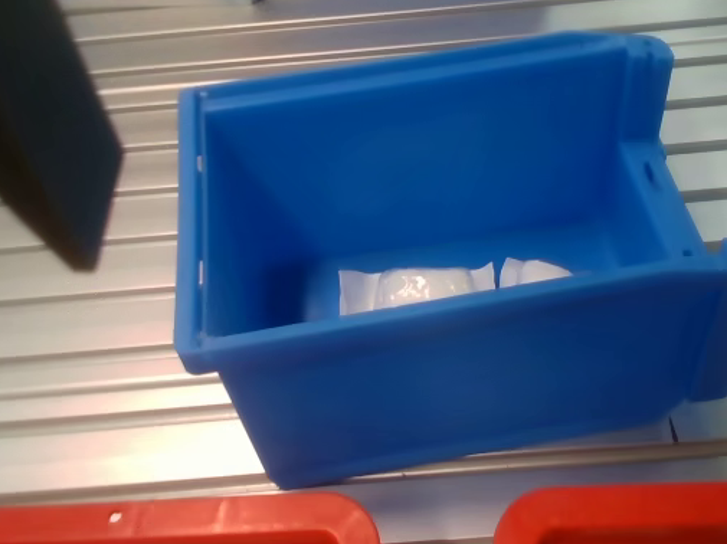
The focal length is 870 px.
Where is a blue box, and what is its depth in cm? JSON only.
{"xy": [445, 379], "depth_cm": 36.0}
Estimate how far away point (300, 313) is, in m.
0.474
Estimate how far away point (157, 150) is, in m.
0.566
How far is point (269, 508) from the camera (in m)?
0.323
